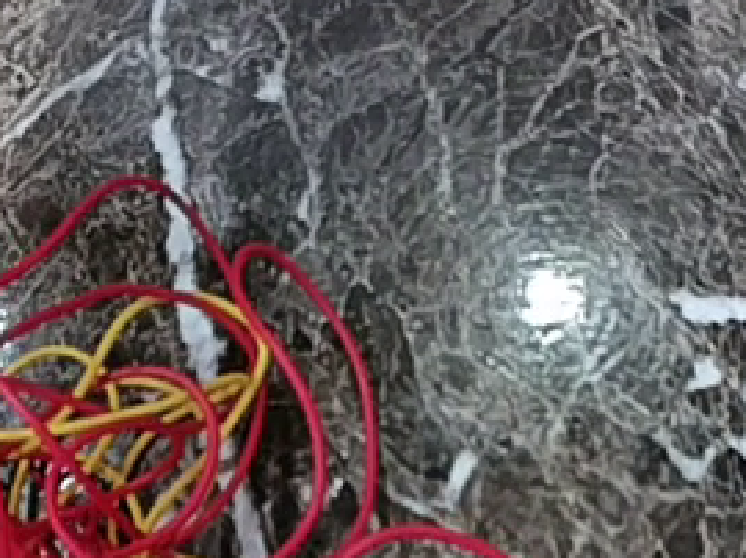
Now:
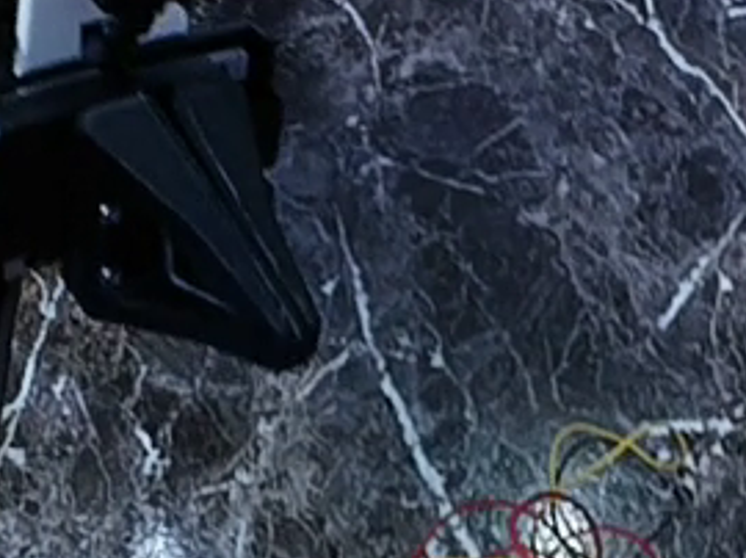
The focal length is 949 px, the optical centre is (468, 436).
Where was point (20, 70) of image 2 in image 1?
out of view
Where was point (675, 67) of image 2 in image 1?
out of view
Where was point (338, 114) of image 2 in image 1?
out of view
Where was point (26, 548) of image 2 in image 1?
out of view
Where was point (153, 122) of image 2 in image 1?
out of view
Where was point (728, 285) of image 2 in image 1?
out of view
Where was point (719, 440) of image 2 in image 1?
out of view
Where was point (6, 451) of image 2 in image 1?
out of view
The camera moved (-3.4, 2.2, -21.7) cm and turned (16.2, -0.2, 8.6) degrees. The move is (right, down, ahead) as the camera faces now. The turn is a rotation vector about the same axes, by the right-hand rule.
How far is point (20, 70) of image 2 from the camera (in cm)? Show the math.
Same point in image 1: out of view, so can't triangulate
Depth ≈ 21.7 cm
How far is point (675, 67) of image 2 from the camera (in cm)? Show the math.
Same point in image 1: out of view, so can't triangulate
Depth ≈ 51.7 cm
